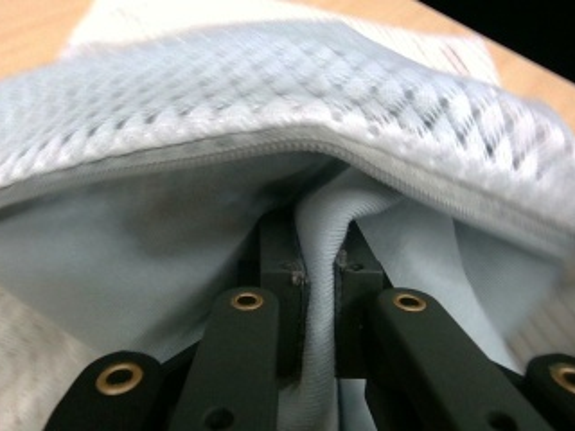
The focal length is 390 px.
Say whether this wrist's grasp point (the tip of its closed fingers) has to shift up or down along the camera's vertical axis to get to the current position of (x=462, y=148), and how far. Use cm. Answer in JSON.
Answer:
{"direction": "up", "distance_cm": 2.1}

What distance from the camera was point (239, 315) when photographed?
0.218ft

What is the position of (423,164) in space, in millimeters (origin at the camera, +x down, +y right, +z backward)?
(-10, 26, -78)

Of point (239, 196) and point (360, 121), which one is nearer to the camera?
point (360, 121)

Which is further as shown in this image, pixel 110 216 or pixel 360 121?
pixel 110 216

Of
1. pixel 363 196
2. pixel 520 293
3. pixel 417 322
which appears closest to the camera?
pixel 417 322

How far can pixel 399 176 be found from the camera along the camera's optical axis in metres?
0.08

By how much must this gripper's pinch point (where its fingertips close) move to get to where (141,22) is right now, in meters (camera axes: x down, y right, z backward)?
(-0.142, -0.107, -0.152)

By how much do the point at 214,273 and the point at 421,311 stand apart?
0.06m

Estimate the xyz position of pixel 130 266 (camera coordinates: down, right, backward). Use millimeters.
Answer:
(13, -40, -98)

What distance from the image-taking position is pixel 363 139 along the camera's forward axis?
0.07m

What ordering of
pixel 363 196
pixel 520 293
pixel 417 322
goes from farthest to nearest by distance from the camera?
pixel 520 293 → pixel 363 196 → pixel 417 322

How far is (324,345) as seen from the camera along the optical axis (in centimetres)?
7.7

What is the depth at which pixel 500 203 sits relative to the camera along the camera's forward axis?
0.09m

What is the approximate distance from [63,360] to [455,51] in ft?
1.07

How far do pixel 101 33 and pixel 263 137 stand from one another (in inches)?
9.34

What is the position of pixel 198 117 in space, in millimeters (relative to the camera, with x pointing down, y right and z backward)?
(-19, -17, -74)

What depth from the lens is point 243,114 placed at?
0.07 m

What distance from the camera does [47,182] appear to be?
7.8 centimetres

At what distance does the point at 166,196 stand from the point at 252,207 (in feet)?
0.07

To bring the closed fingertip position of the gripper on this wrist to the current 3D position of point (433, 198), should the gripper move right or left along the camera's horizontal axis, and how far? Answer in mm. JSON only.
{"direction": "right", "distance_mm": 27}

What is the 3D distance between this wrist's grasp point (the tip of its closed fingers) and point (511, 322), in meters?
0.10

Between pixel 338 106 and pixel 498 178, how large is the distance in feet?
0.12

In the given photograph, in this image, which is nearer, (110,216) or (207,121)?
(207,121)

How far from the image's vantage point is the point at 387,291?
7.4 cm

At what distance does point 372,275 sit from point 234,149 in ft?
0.12

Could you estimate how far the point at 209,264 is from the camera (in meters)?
0.10
